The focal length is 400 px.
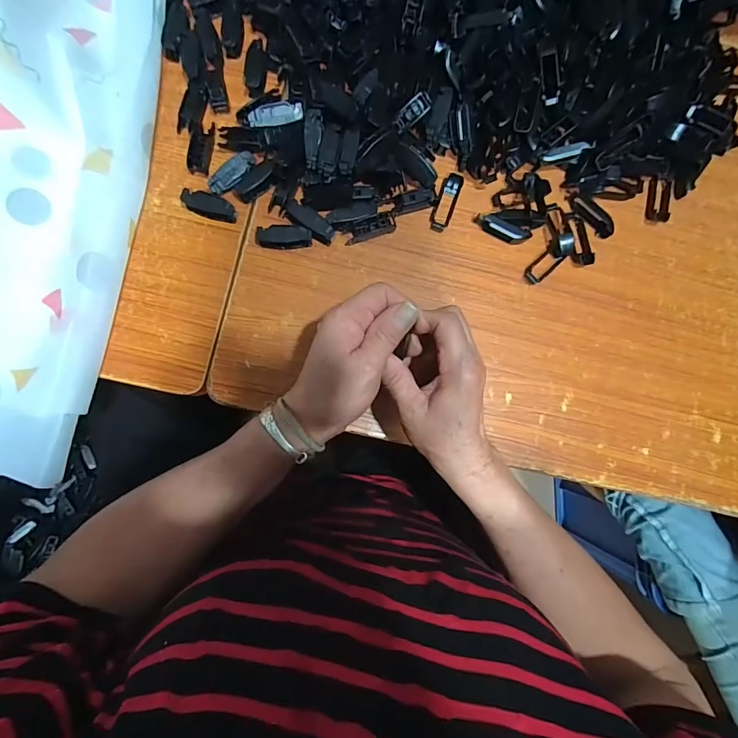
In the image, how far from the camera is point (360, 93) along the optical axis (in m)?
0.37

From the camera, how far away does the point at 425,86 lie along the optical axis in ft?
1.19

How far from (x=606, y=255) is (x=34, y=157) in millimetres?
539

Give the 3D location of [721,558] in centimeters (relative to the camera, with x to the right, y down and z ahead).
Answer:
(48.6, 26.2, 54.5)

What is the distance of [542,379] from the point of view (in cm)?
38.4

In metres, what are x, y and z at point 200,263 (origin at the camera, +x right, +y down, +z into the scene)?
(-0.156, -0.098, 0.366)

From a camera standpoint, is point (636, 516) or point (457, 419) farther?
point (636, 516)

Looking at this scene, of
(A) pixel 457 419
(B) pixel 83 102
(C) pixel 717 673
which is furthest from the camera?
(C) pixel 717 673

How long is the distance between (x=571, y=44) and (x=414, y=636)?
0.50 m

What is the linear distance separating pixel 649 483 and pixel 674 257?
230 mm

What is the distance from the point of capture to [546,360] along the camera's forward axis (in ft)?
1.27

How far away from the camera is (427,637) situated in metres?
0.27

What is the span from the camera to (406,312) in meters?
0.27

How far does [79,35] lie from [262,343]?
1.057 feet

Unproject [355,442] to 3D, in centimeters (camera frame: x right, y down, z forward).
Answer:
(-1.7, 9.1, 48.6)

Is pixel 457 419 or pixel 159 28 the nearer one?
pixel 457 419

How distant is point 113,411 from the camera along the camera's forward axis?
0.46 m

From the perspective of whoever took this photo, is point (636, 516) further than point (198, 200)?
Yes

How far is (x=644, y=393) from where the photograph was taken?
0.39m

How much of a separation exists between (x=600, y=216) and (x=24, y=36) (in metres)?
0.53

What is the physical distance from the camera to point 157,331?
1.181 feet

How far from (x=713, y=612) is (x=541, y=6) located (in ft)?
2.48

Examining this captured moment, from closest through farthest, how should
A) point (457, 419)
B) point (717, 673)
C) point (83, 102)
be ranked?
point (457, 419) → point (83, 102) → point (717, 673)
